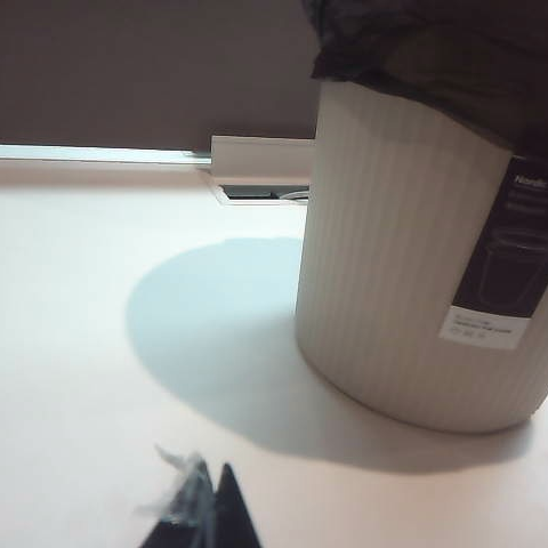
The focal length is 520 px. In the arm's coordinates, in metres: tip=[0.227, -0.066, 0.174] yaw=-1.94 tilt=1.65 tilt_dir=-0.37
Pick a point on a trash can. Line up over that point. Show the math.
Trash can: at (435, 274)
Going straight down, the gripper lands: below the image
Gap right in the image ≈ 0.101 m
Gap up in the image ≈ 0.177 m
Image right, in the arm's axes = (cos(yaw), sin(yaw)) = (cos(-1.94), sin(-1.94)) = (-0.361, -0.933)
Image up, in the arm's axes = (-sin(yaw), cos(yaw)) = (0.933, -0.361)
Move = gap right × image right + gap up × image up = 0.101 × (-0.361, -0.933) + 0.177 × (0.933, -0.361) = (0.129, -0.158) m
Target = tip + move = (0.227, -0.066) + (0.129, -0.158) = (0.356, -0.224) m
Length of the move = √(0.129² + (-0.158)²) = 0.204 m
Lined up before moving (within 0.02 m)? 0.204 ≥ 0.02, so no
